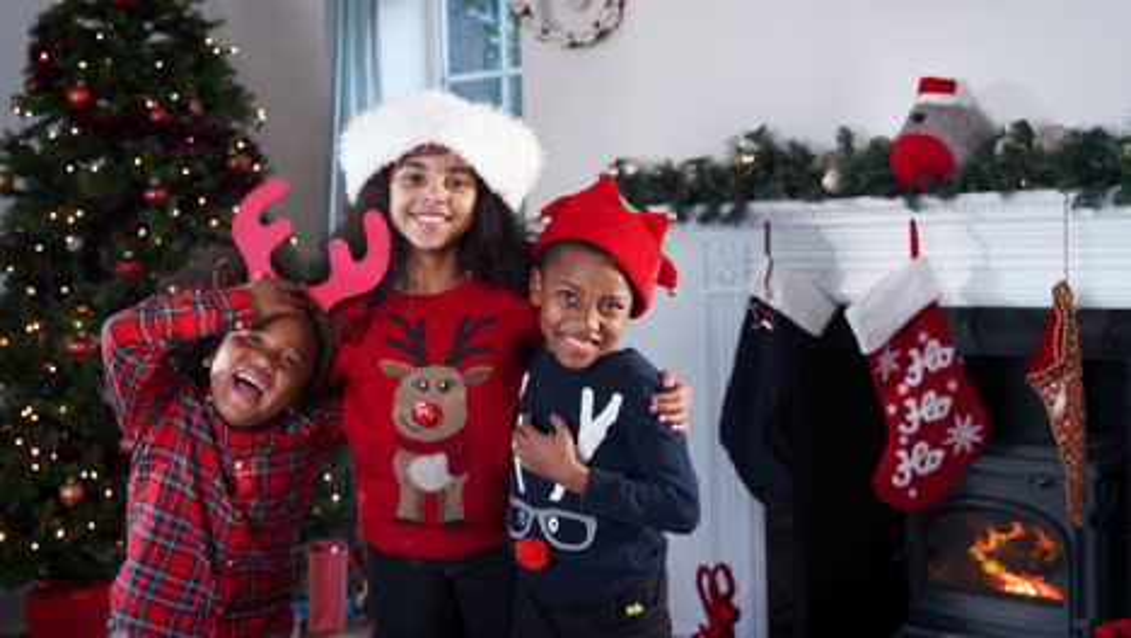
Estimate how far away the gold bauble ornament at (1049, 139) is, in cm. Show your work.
Edge pixels: (1034, 137), (1069, 137)
Physical size ≈ 7.0 cm
Size in pixels = 1069 - 1034 = 35 px
Focal length ≈ 1170 px
Depth = focal length · physical size / size in pixels = 1170 · 7.0 / 35 = 234.0 cm
